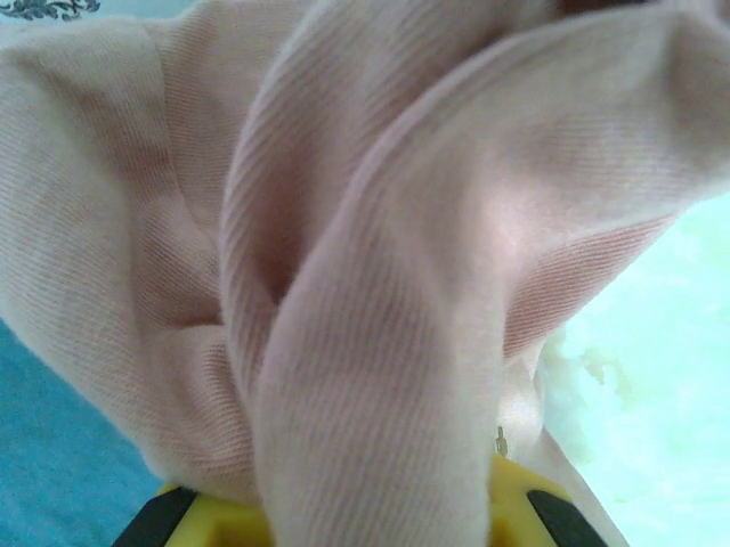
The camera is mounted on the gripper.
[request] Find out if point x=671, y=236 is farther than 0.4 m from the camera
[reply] No
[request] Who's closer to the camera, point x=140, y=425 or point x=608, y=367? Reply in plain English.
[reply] Of point x=140, y=425 and point x=608, y=367, the camera is closer to point x=140, y=425.
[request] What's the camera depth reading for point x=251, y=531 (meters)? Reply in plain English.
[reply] The distance from the camera to point x=251, y=531 is 0.060 m.
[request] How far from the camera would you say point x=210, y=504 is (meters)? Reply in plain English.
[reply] Point x=210, y=504 is at a depth of 0.061 m.
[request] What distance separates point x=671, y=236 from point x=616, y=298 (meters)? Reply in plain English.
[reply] distance from point x=671, y=236 to point x=616, y=298 is roughly 0.048 m
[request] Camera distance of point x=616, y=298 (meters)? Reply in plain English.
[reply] The depth of point x=616, y=298 is 0.267 m.
